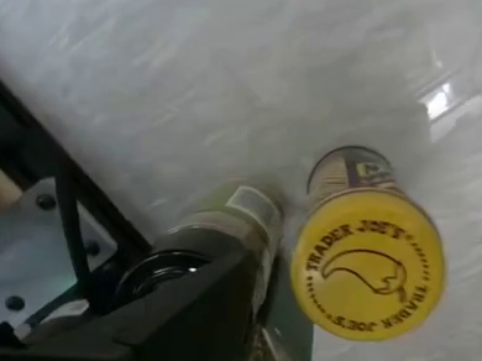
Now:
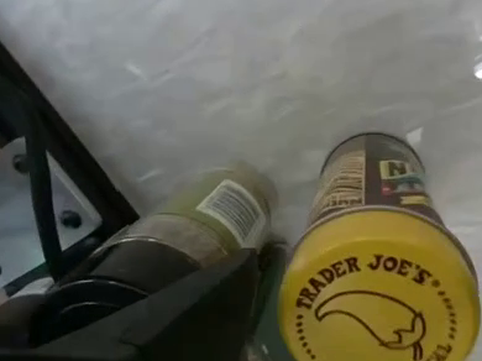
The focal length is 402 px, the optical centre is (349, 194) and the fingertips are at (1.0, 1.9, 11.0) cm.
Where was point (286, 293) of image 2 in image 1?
[297, 260]
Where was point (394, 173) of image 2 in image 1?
[369, 171]
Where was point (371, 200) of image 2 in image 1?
[354, 186]
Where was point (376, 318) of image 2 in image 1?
[367, 270]
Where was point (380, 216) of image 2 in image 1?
[361, 195]
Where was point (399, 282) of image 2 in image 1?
[381, 239]
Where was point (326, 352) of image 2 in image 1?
[333, 305]
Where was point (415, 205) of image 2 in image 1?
[388, 187]
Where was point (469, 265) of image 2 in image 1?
[432, 225]
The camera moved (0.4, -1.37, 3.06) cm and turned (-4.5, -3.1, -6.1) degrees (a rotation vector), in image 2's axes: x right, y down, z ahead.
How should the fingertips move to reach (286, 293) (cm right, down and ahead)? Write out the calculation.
Same point in image 1: (297, 260)
Lens distortion: small
Without the rotation = (297, 260) rotated by (4.5, 3.1, 6.1) degrees = (314, 223)
Parallax in y = 223 − 293 = -70 px
Pixels from centre = 223 − 194 = 29 px
Depth = (focal length × move down − pixels from centre × move ahead) / parallax = (402 × (-1.37) − 29 × 3.06) / (-70) = (-550.74 − 88.74) / (-70) = -639.48 / (-70) = 9.1 cm
Right of the camera = (x − centre x) × depth / focal length = (286 − 349) × 9.1 / 402 = -1.4 cm
Down from the camera = (y − centre y) × depth / focal length = (293 − 194) × 9.1 / 402 = 2.2 cm
Offset = (right, down, depth) − fingertips = (-1.4, 2.2, 9.1) − (1.0, 1.9, 11.0) = (-2.4, 0.3, -1.9) cm
Would closing now pinch that exact spot? maybe
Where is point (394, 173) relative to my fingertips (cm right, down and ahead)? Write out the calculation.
Same point in image 1: (369, 171)
Lens distortion: small
Without the rotation = (369, 171) rotated by (4.5, 3.1, 6.1) degrees = (395, 142)
Parallax in y = 142 − 173 = -31 px
Pixels from centre = 142 − 194 = -52 px
Depth = (focal length × move down − pixels from centre × move ahead) / parallax = (402 × (-1.37) − (-52) × 3.06) / (-31) = (-550.74 − (-159.12)) / (-31) = -391.62 / (-31) = 12.6 cm
Right of the camera = (x − centre x) × depth / focal length = (394 − 349) × 12.6 / 402 = 1.4 cm
Down from the camera = (y − centre y) × depth / focal length = (173 − 194) × 12.6 / 402 = -0.7 cm
Offset = (right, down, depth) − fingertips = (1.4, -0.7, 12.6) − (1.0, 1.9, 11.0) = (0.4, -2.6, 1.6) cm
Would closing now pinch that exact spot? no
